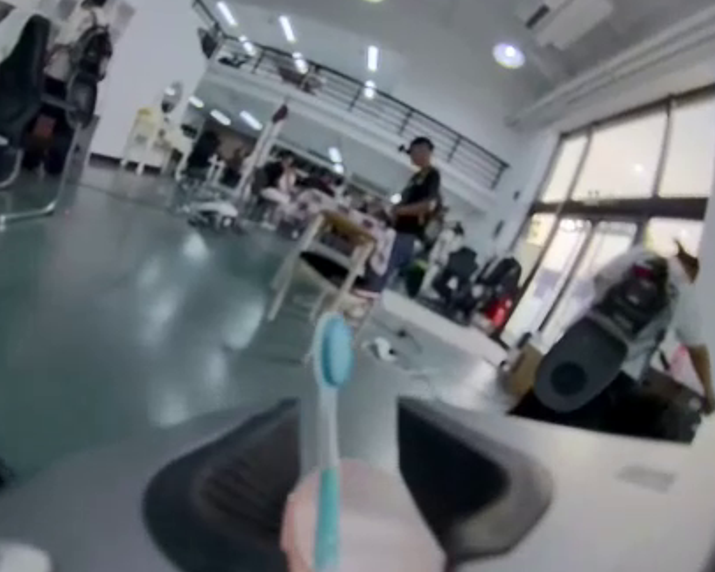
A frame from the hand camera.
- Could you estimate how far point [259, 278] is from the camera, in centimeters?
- 182.4 cm.
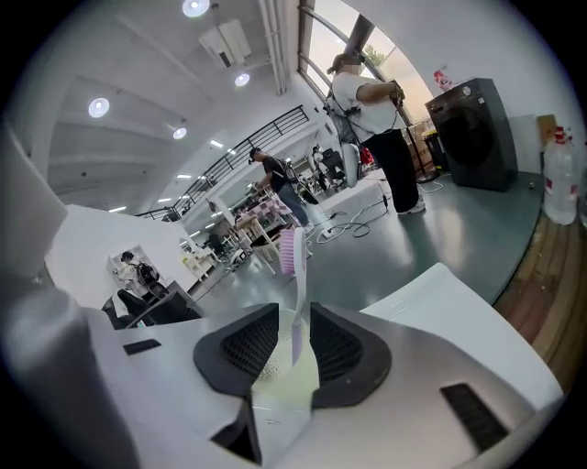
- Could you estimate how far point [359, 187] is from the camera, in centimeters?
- 274.8 cm.
